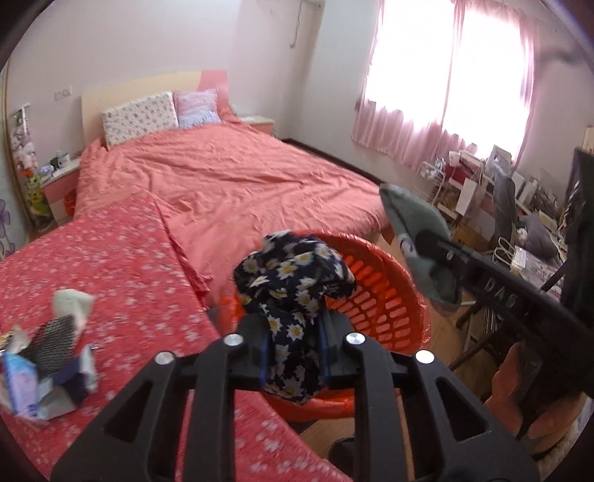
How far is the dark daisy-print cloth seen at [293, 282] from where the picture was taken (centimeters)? 9.7
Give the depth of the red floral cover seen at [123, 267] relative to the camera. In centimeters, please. 23.6
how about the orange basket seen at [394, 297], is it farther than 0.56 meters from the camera nope
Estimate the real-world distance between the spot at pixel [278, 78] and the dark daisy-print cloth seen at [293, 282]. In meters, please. 2.946
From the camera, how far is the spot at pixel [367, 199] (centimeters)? 100.7
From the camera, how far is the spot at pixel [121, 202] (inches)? 13.4
